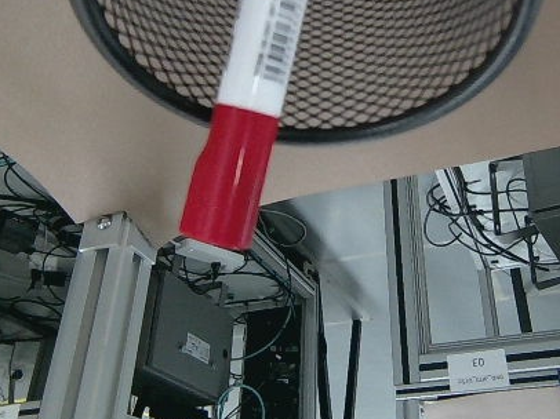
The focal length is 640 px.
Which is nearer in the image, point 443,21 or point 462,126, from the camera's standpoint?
point 443,21

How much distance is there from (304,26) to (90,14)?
66 millimetres

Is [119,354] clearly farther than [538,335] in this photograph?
No

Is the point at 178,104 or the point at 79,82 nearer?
the point at 178,104

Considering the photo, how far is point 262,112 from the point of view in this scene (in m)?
0.143

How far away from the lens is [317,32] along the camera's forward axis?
6.98 inches

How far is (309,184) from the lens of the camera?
36.9 centimetres

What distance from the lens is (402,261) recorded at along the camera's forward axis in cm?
103.1

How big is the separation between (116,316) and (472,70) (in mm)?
279

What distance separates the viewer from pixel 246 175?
0.144 meters

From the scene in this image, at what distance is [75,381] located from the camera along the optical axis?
35.7 cm

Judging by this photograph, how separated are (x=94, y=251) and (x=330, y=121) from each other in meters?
0.262

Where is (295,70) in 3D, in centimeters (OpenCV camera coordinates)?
(0.4, -3.9, 17.7)

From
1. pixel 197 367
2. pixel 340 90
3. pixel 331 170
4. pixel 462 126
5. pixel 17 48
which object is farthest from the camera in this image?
pixel 197 367

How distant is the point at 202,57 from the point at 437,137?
0.627 ft

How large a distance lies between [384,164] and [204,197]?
220 millimetres

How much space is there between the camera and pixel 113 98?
0.313m

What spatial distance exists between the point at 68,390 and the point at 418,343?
0.688 m

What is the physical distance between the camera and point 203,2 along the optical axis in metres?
0.169

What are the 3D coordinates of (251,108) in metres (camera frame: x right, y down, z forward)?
(-0.006, -0.022, 0.142)

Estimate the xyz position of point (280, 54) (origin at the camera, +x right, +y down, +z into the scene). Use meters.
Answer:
(0.000, -0.034, 0.141)

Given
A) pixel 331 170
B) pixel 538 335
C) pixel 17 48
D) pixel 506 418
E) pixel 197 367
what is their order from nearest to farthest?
pixel 17 48 < pixel 331 170 < pixel 538 335 < pixel 506 418 < pixel 197 367

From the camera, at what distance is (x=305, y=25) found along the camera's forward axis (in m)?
0.179
